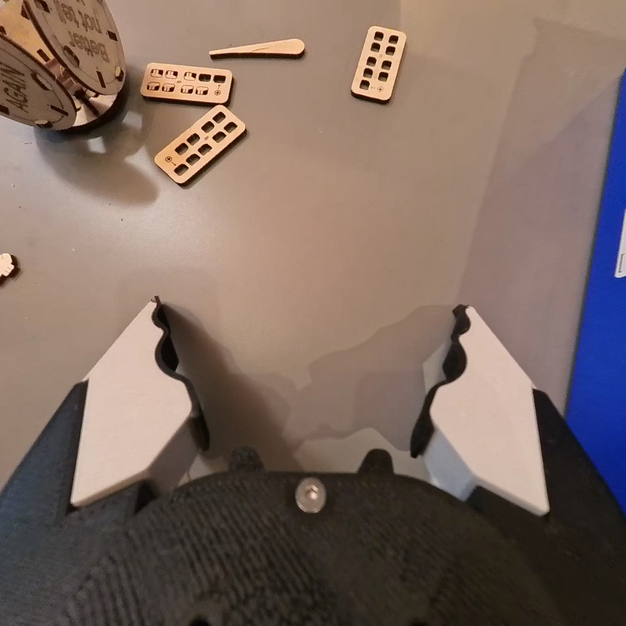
Q1. Depth estimate for the spot at (154,441), please. Report lengths in cm.
A1. About 6.3 centimetres.

Q2. How far back from the lens is the blue bin at pixel (596,271) in cm?
A2. 14.0 centimetres, roughly.

Q3. Work out which of the spot at (249,145) and the spot at (52,368) is closer to the camera.
A3. Going with the spot at (52,368).

Q4. Is the spot at (43,156) less than 30 centimetres away from where the picture was taken?
A4. yes

Q5. Can you tell if the spot at (313,571) is closer to the camera than the spot at (577,128)?
A5. yes

